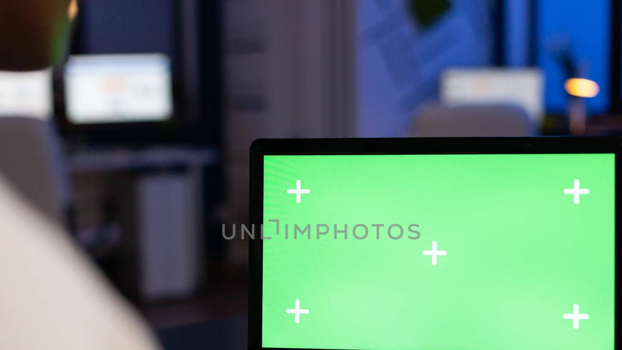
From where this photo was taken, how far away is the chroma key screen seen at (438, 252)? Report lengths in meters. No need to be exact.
~1.18 m.
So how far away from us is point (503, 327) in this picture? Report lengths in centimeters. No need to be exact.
~116 cm.
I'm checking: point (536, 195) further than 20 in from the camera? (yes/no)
Yes.
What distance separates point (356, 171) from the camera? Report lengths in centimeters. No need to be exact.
~119 cm.
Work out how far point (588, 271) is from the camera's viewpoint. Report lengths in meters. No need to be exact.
~1.15 m.
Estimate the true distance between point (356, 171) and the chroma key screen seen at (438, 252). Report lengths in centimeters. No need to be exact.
~12 cm.
